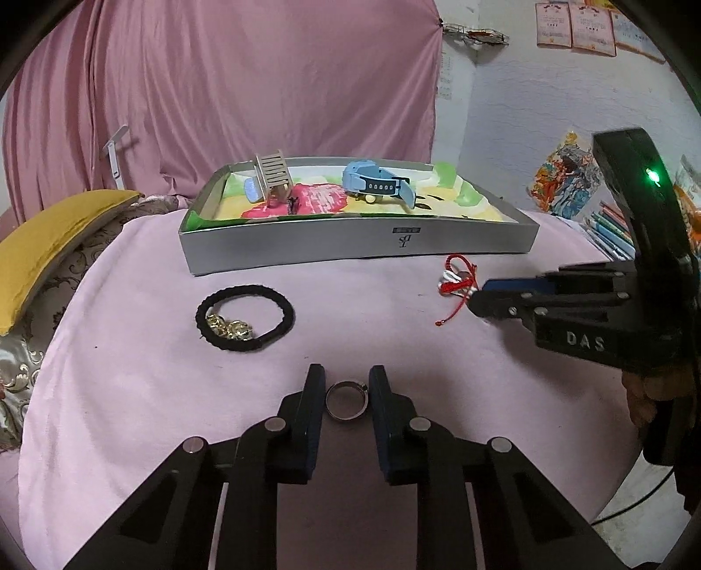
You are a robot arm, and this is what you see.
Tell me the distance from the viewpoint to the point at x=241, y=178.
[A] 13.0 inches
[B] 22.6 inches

A

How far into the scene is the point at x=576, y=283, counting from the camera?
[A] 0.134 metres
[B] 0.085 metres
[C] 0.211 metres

A

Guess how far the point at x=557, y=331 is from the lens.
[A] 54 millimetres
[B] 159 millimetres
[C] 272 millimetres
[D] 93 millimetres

D

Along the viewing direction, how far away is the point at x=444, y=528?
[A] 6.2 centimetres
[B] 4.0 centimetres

B

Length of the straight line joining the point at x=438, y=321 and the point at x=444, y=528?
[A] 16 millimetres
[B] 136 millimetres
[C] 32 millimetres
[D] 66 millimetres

B

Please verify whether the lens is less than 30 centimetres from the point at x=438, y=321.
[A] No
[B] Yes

B

